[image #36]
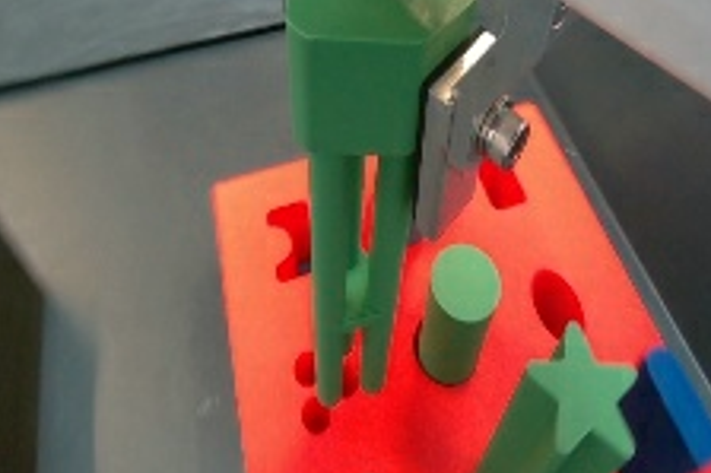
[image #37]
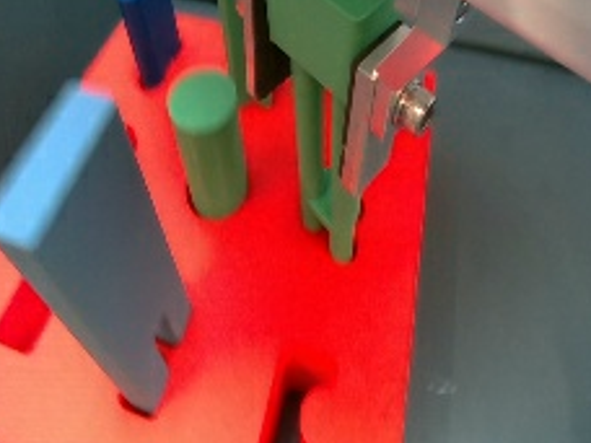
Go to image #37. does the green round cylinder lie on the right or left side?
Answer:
left
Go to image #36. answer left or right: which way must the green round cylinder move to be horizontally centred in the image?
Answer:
left
